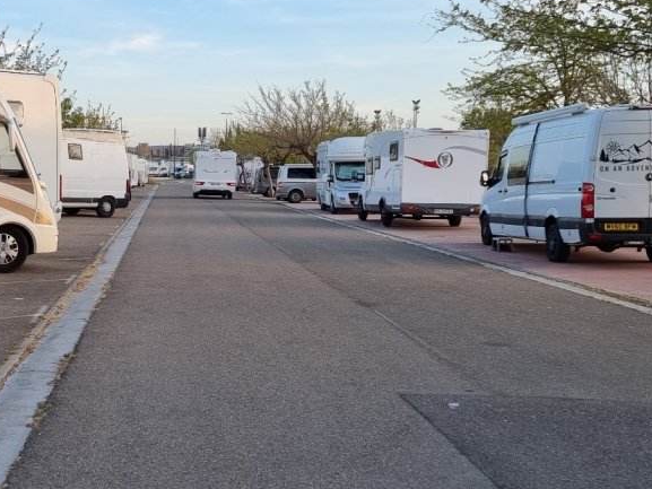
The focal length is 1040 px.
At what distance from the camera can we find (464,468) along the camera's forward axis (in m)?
5.40

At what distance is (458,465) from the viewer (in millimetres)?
5437

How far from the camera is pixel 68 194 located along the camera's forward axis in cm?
3356

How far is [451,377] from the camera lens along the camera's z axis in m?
7.83

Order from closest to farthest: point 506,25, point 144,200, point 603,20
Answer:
point 603,20
point 506,25
point 144,200

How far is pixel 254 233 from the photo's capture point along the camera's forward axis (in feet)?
86.1

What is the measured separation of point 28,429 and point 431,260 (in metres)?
14.3

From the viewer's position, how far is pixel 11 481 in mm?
4885

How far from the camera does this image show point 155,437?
5.76 meters

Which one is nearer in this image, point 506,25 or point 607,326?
point 607,326

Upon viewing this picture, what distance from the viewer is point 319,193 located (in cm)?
4519

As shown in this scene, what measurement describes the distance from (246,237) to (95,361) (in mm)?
16364

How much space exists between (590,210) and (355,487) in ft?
44.4

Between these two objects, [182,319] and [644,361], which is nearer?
[644,361]

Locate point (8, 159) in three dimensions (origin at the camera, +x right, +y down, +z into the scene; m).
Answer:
(-4.49, -1.20, 14.49)

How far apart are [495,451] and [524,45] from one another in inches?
462

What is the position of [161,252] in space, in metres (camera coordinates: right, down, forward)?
(-3.11, 0.15, 19.47)

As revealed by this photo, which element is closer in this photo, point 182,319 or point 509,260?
point 182,319

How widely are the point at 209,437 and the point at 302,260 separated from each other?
501 inches

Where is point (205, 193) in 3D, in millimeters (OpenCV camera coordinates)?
(-6990, -2937, 59808)

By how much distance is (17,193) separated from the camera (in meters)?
14.6

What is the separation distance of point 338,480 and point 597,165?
44.1ft

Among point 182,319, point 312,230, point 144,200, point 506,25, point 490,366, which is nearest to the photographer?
point 490,366
